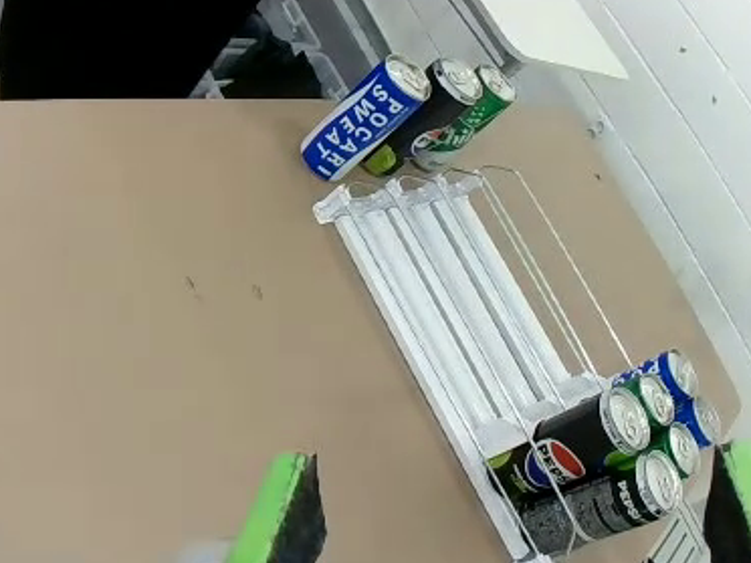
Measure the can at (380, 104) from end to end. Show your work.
Real size ≈ 13.8 cm
Opposite edges: (313, 172), (419, 66)
Size in the image = √((419 − 313)² + (172 − 66)²) = 150 px
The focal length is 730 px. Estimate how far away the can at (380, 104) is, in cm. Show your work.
Distance from the camera = focal length × real size ÷ size in the image = 730 × 13.8 ÷ 150 = 67.2 cm
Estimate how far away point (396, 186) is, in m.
0.708
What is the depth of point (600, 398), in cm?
54.6
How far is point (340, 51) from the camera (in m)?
2.407
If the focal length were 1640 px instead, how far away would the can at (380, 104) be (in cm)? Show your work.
Distance from the camera = focal length × real size ÷ size in the image = 1640 × 13.8 ÷ 150 = 150.9 cm
